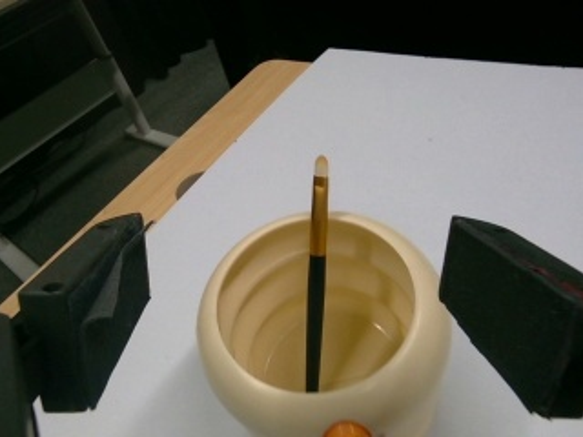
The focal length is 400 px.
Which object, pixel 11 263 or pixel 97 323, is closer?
pixel 97 323

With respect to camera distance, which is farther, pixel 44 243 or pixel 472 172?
pixel 44 243

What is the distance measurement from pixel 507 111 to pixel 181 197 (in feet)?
0.976

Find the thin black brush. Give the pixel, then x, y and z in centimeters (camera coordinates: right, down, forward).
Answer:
[314,301], at (1.0, 3.6, 17.5)

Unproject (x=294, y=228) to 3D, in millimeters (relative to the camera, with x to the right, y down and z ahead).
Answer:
(1, 5, 187)

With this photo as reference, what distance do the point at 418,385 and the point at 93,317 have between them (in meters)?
0.116

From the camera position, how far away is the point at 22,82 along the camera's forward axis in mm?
1309

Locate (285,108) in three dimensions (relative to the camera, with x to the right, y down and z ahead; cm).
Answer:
(-0.8, -11.7, 42.3)

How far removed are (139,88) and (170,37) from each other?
0.327 metres

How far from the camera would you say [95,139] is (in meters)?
1.831

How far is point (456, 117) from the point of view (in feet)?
1.197

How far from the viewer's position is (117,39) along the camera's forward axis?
182.2 centimetres

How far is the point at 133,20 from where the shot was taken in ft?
6.105

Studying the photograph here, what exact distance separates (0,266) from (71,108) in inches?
25.64

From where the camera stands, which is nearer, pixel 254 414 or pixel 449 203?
pixel 254 414

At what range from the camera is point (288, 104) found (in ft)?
1.402

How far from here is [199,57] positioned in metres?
2.196

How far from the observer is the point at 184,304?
28.3 cm
